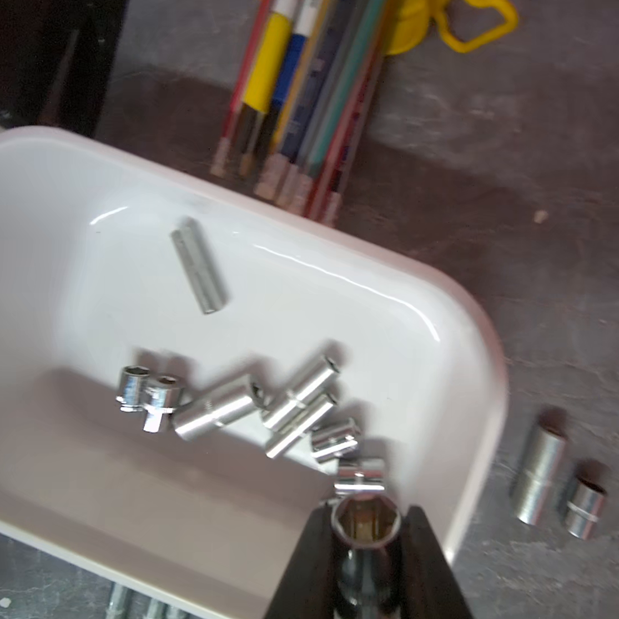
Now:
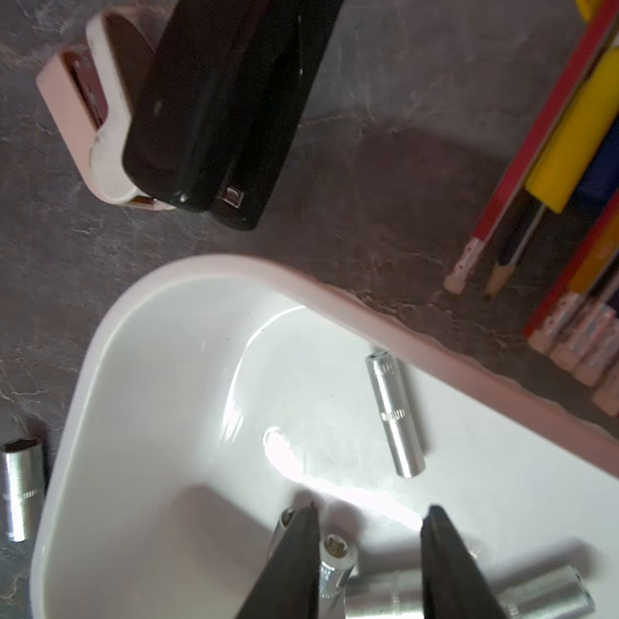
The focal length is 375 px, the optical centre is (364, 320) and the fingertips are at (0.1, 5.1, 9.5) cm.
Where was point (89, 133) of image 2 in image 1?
out of view
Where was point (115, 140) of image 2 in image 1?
out of view
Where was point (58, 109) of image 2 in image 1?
out of view
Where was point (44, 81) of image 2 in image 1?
out of view
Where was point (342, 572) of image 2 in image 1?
[169, 393]
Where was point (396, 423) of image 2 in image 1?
[194, 275]
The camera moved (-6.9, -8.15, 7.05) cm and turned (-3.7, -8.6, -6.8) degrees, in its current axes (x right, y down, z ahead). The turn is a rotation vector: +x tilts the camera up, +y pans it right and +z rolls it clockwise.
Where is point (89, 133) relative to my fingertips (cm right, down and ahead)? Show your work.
In image 1: out of view, so can't triangulate
Estimated depth ~ 14.3 cm
Right of the camera ~ -10.5 cm
Down from the camera ~ -6.7 cm
From the fingertips = (right, down, depth) - fingertips = (-10.5, -6.7, 14.3) - (0.1, 5.1, 9.5) = (-10.6, -11.8, 4.8) cm
Would the fingertips close on that exact spot? no
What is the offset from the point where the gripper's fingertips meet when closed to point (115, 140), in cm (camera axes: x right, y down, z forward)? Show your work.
In image 1: out of view, so can't triangulate
Estimated depth ~ 13.7 cm
Right of the camera ~ -9.1 cm
Down from the camera ~ -6.1 cm
From the fingertips = (right, down, depth) - fingertips = (-9.1, -6.1, 13.7) - (0.1, 5.1, 9.5) = (-9.2, -11.2, 4.2) cm
Would the fingertips close on that exact spot? no
